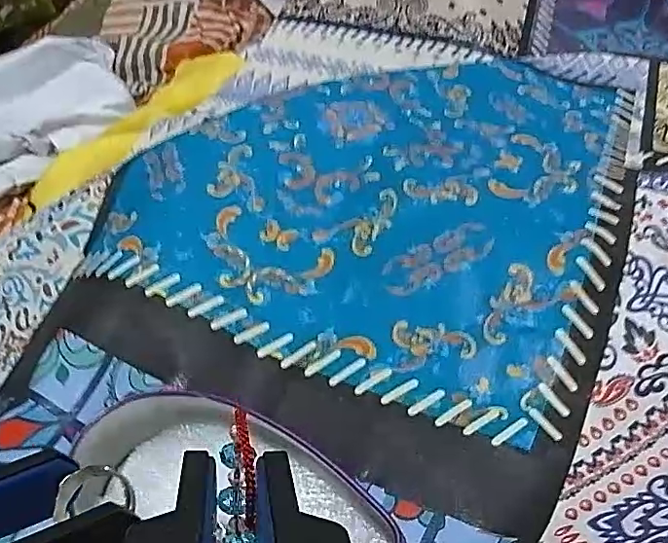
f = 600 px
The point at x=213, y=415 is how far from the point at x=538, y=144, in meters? Around 0.196 m, point to point.
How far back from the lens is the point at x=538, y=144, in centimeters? The camera is 27.2 cm from the point at x=538, y=144.
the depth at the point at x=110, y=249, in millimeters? Looks like 248 mm.
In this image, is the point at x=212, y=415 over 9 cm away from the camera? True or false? true
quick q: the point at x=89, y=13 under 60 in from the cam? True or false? true
